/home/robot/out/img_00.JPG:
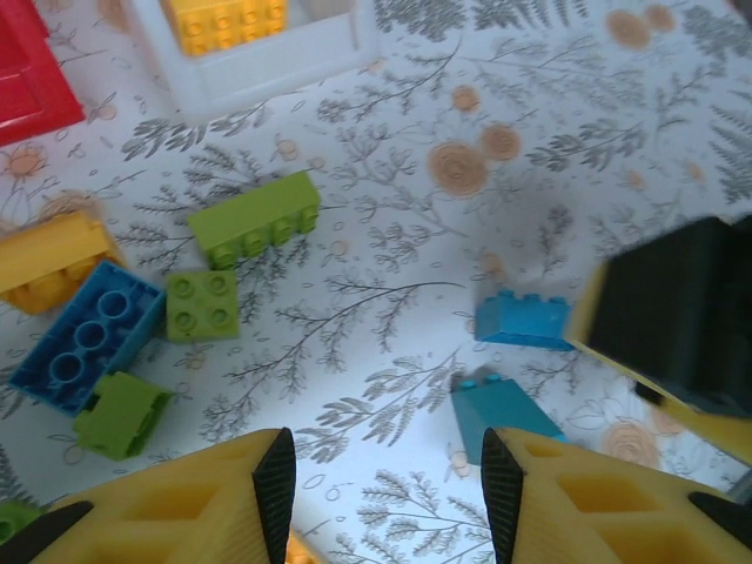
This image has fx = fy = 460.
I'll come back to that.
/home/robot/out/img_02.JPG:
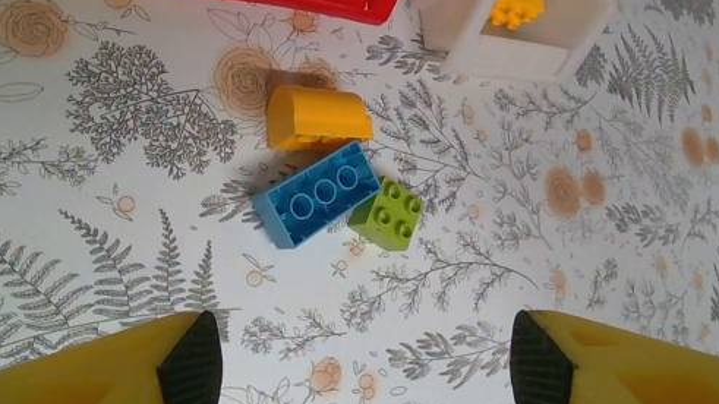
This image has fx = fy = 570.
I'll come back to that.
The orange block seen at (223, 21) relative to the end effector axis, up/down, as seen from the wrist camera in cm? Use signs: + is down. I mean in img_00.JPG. -9.3
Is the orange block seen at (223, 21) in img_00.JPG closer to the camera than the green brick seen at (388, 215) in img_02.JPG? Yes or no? yes
